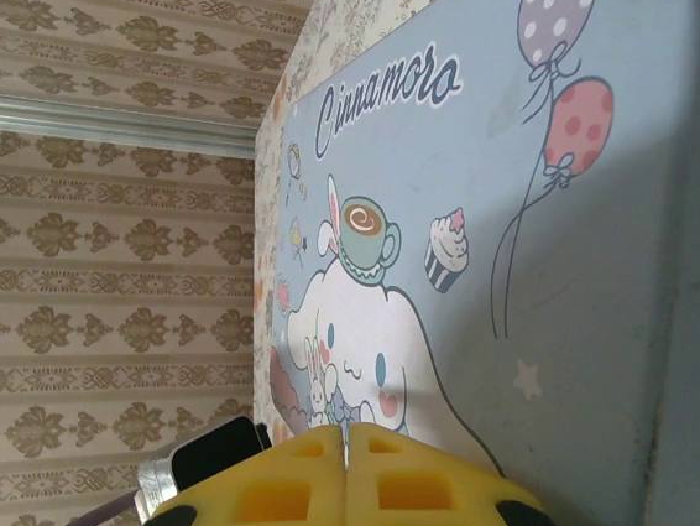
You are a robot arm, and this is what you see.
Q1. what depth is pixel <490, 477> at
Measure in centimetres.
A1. ~7 cm

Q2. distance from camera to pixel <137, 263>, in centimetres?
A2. ~75 cm

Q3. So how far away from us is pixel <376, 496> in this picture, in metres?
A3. ~0.07 m

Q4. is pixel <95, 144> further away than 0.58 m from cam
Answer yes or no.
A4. yes

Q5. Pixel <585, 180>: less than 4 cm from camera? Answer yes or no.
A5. no

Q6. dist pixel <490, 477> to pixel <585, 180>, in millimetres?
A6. ~44 mm

